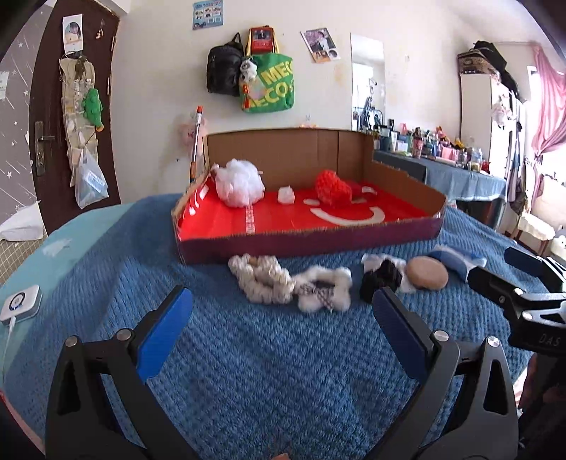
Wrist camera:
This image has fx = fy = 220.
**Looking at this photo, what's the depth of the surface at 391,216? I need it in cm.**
35 cm.

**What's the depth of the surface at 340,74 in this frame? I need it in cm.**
122 cm.

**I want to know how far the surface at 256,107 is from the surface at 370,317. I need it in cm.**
126 cm.

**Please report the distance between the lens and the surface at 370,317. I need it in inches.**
6 in.

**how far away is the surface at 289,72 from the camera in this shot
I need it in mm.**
1065 mm.

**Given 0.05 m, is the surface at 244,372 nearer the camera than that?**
No.

